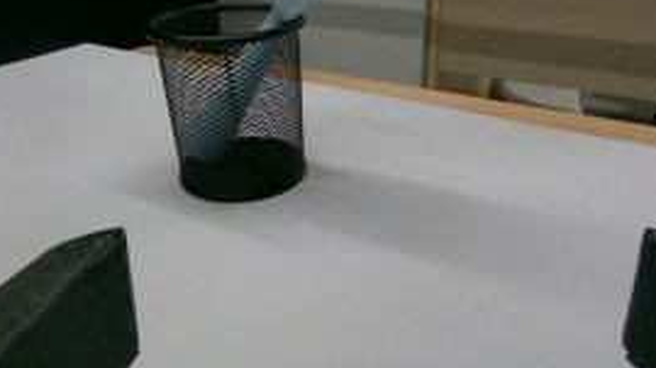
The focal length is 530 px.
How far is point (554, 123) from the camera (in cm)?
45.8
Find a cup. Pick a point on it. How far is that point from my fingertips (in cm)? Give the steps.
Where the fingertips would meet: pixel (372, 244), depth ≈ 11.2 cm
Cup: pixel (230, 64), depth ≈ 27.4 cm
Forward = object depth - fingertip depth = 27.4 - 11.2 = 16.2 cm
Right of the fingertips ≈ -6.1 cm
Down from the fingertips ≈ -8.4 cm
Straight-line distance = √(forward² + right² + down²) = √(16.2² + (-6.1)² + (-8.4)²) = 19.2 cm
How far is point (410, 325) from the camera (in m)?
0.223
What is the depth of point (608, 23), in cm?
123.5
